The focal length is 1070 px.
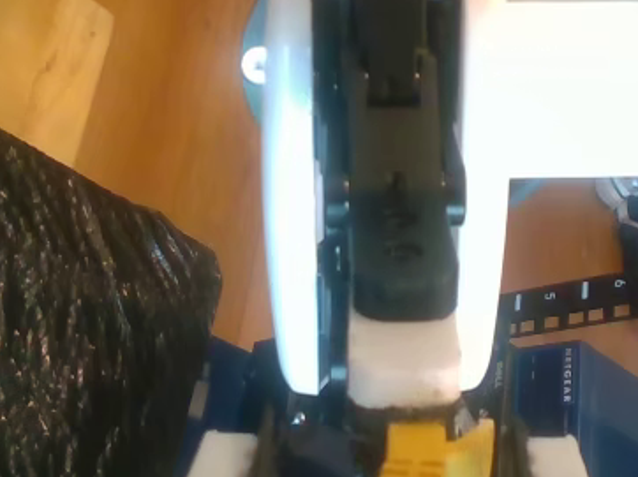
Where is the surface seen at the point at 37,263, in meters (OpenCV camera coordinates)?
(-0.149, 0.013, 0.586)

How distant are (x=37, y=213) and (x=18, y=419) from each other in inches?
4.29

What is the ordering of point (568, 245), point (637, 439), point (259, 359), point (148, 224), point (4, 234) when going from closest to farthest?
point (4, 234)
point (637, 439)
point (148, 224)
point (259, 359)
point (568, 245)

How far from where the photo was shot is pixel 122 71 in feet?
6.428

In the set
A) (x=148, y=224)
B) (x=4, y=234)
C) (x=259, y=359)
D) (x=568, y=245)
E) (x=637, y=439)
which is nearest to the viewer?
(x=4, y=234)

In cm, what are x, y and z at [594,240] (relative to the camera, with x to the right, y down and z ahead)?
(78.7, 0.5, 302.1)

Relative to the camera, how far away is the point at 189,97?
6.801 ft

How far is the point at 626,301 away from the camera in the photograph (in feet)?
1.919

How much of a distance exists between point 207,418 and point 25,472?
17.4cm

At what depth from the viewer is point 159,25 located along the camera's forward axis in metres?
2.048

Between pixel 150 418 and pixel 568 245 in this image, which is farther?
pixel 568 245

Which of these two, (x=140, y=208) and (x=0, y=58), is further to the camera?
(x=0, y=58)

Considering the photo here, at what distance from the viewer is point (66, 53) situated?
753 mm

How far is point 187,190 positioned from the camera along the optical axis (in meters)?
2.026

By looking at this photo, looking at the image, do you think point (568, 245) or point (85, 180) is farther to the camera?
point (568, 245)

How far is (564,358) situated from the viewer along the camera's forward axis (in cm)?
58.7

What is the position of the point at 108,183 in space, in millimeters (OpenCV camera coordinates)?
(-363, -95, 1891)

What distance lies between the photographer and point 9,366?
567 millimetres

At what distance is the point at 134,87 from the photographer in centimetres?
197.5

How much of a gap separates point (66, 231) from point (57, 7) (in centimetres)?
21.9

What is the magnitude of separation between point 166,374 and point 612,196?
8.707ft

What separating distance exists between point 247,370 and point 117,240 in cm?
17.5

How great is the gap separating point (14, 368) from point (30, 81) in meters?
0.236
